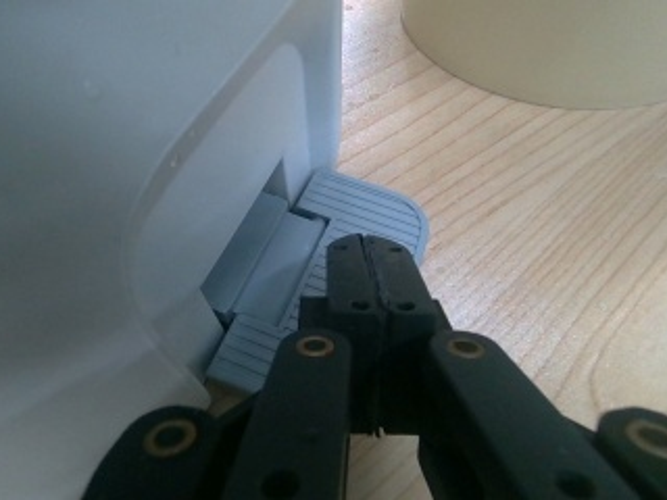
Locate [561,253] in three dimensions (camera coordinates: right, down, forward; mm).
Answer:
(67, 1, 136)

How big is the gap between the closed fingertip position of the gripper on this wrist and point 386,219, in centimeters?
2.8

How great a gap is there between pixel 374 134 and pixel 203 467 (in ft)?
0.449

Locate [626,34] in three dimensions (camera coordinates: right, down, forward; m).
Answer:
(0.091, -0.067, 0.143)

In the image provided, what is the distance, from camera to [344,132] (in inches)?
6.55

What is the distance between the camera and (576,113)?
16.7 cm

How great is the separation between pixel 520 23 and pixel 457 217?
6.8 cm

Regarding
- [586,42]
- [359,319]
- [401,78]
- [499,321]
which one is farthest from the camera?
[401,78]

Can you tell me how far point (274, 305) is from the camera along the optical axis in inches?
4.12

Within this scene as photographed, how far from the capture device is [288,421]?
55mm

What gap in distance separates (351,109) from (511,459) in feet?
0.479

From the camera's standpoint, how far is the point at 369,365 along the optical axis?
0.079m

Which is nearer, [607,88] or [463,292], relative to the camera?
[463,292]

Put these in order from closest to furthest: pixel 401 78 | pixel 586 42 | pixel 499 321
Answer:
1. pixel 499 321
2. pixel 586 42
3. pixel 401 78

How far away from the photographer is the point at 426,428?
2.97 inches

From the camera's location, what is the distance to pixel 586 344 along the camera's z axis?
0.396 ft

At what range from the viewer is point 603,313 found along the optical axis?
125 mm

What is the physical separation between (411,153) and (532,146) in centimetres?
4.2

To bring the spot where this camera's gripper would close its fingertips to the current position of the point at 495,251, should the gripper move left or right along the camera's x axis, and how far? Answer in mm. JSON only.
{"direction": "right", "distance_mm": 42}

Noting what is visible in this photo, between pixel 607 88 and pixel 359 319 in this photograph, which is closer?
pixel 359 319

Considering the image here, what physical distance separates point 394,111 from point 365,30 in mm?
55

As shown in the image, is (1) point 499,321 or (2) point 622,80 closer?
(1) point 499,321

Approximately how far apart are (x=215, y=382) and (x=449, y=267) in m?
0.075

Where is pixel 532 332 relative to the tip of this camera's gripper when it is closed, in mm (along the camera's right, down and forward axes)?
(47, 16, 10)

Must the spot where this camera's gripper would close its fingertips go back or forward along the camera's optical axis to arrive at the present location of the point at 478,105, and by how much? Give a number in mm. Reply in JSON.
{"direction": "forward", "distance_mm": 59}

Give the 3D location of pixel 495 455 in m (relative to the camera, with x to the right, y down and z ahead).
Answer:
(0.018, 0.023, 0.051)

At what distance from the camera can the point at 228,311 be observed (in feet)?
0.343
